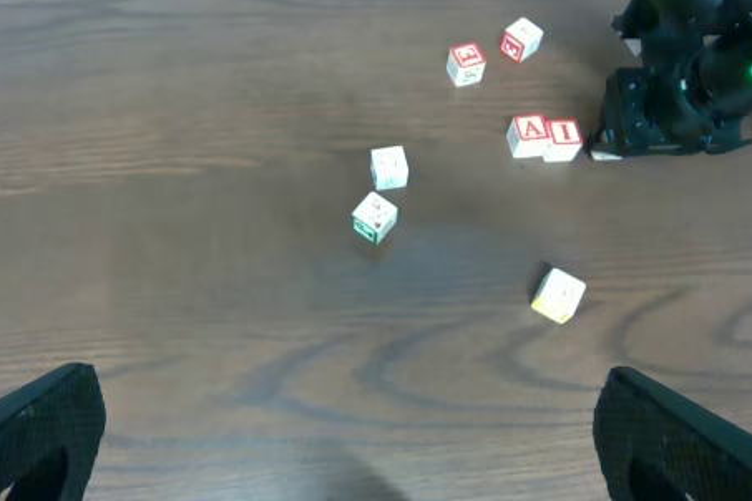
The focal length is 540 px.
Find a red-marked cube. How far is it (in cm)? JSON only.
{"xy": [563, 128], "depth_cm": 52.1}
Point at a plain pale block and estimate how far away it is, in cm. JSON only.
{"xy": [390, 170], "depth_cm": 50.4}
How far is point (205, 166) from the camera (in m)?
0.543
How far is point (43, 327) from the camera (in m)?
0.468
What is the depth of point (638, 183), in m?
0.527
